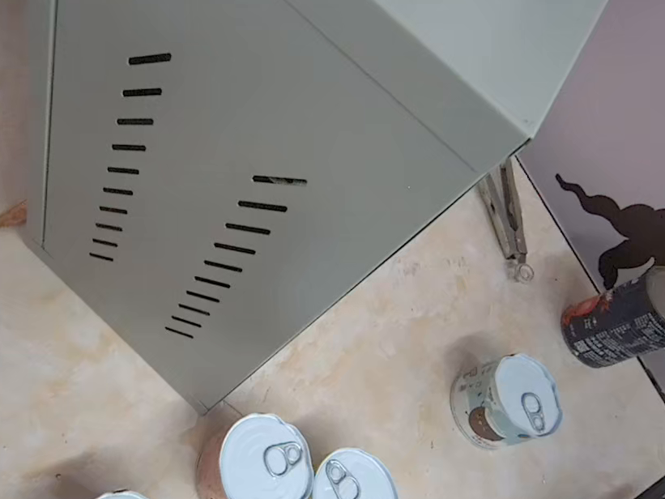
(1) What depth does the camera see pixel (270, 287) at in metres?
Solution: 0.287 metres
(2) Tell me the distance between the camera and pixel (77, 260). I need it in metres.
Solution: 0.392 metres
(3) the depth at pixel (228, 70) in metres?
Solution: 0.217 metres
